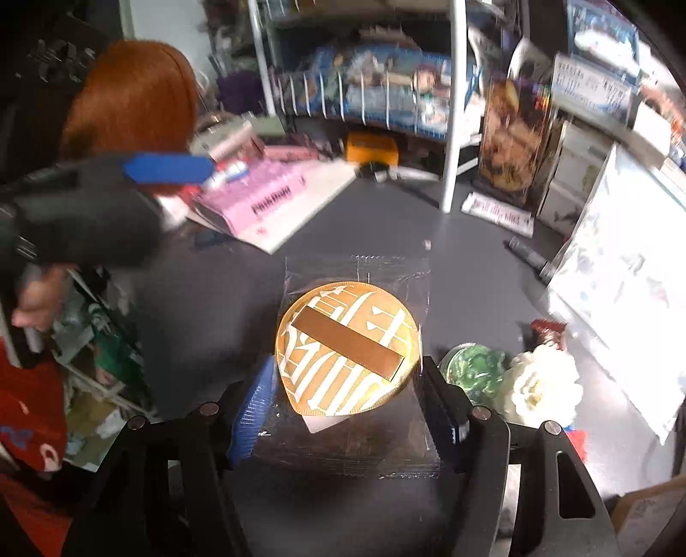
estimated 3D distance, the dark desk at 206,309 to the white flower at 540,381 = 9 inches
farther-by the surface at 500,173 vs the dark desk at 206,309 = 2 inches
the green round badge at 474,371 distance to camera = 5 inches
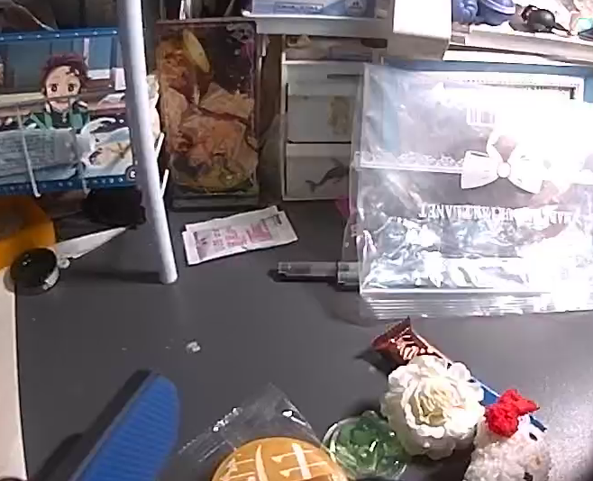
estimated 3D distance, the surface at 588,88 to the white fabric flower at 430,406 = 12 inches
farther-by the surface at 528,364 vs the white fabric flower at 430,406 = 2 inches
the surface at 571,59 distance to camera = 15 inches
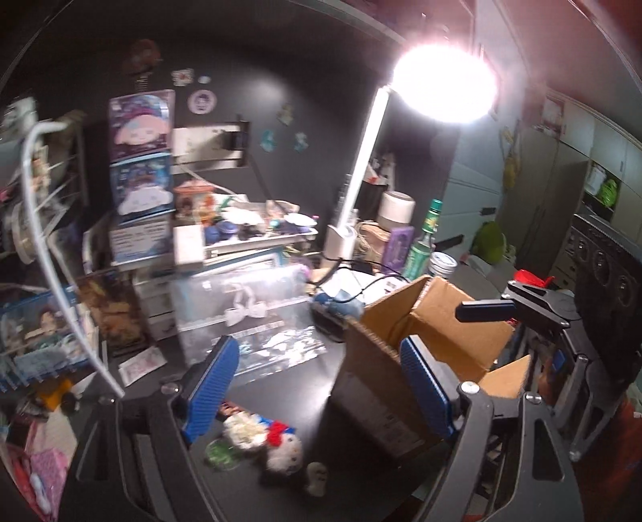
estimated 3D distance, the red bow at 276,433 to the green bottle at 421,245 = 19 inches
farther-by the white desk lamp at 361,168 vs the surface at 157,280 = 6 inches
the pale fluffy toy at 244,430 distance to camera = 10 inches
